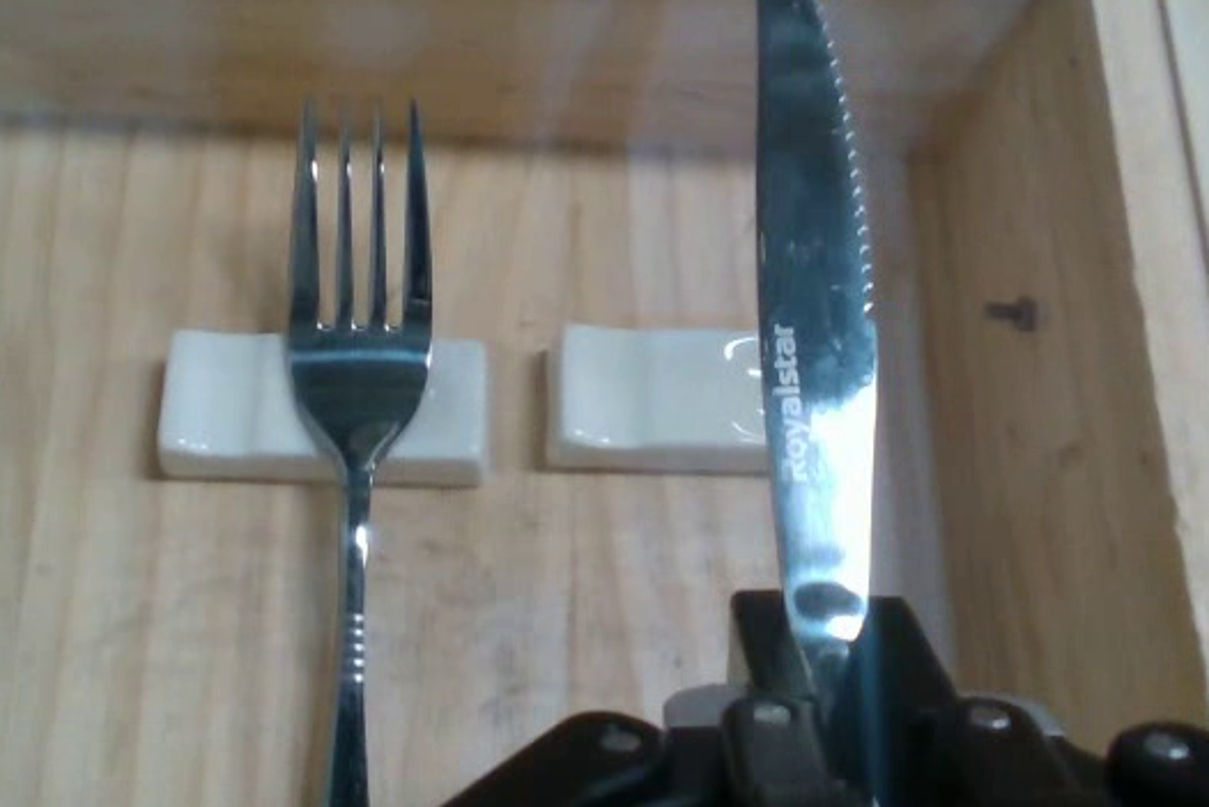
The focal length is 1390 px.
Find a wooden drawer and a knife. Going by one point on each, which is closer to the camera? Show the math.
Wooden drawer: at (81, 644), depth ≈ 31.4 cm
Knife: at (817, 332), depth ≈ 18.0 cm
Depths: 18.0 < 31.4
Closer: knife
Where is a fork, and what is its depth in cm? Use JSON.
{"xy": [357, 373], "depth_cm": 31.9}
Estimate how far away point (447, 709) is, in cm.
31.6
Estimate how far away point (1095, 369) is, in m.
0.285
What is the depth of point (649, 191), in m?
0.367
